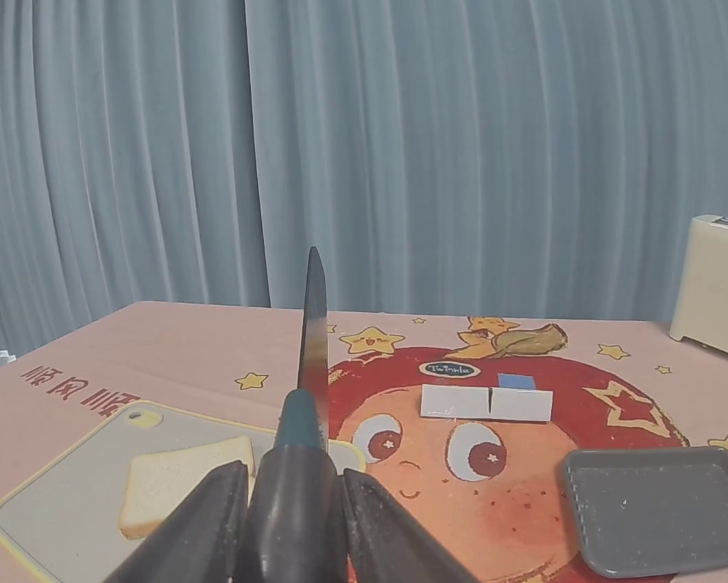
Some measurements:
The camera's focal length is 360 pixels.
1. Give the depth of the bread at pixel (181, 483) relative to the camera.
21.1 cm.
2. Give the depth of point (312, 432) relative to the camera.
8.6 cm.
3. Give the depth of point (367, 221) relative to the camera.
107.4 cm.
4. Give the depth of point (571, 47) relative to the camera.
77.1 cm.
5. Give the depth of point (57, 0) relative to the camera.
94.7 cm.
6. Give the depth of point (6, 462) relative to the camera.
20.7 cm.
